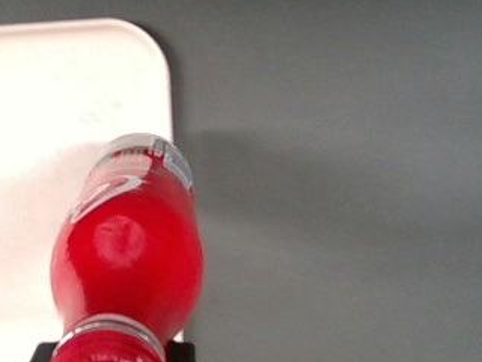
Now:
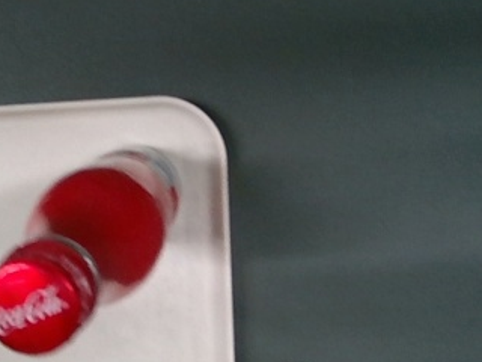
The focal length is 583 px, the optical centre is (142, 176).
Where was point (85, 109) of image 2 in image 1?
[40, 32]
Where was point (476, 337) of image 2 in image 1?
[394, 242]
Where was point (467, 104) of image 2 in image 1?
[392, 29]
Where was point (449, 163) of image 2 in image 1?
[374, 84]
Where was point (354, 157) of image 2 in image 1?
[287, 78]
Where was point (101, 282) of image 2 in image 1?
moved
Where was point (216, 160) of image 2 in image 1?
[160, 80]
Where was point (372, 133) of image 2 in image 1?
[304, 55]
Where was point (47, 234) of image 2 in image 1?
moved
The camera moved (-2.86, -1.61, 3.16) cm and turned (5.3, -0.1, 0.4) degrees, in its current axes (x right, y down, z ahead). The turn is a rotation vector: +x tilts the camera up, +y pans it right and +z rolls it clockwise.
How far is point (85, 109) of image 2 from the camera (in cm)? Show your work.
Same point in image 1: (40, 32)
Lens distortion: small
Without the rotation = (40, 32) rotated by (-5.3, 0.1, -0.4) degrees = (42, 89)
Disparity in x = 42 - 85 = -43 px
Pixels from centre = 42 - 142 = -100 px
Depth = (focal length × move right - pixels from centre × move ahead) / disparity = (583 × (-2.86) - (-100) × 3.16) / (-43) = (-1667.38 - (-316)) / (-43) = -1351.38 / (-43) = 31.4 cm
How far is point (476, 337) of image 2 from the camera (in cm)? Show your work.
Same point in image 1: (394, 242)
Lens distortion: small
Without the rotation = (394, 242) rotated by (-5.3, 0.1, -0.4) degrees = (400, 296)
Disparity in x = 400 - 476 = -76 px
Pixels from centre = 400 - 142 = 258 px
Depth = (focal length × move right - pixels from centre × move ahead) / disparity = (583 × (-2.86) - 258 × 3.16) / (-76) = (-1667.38 - 815.28) / (-76) = -2482.66 / (-76) = 32.7 cm
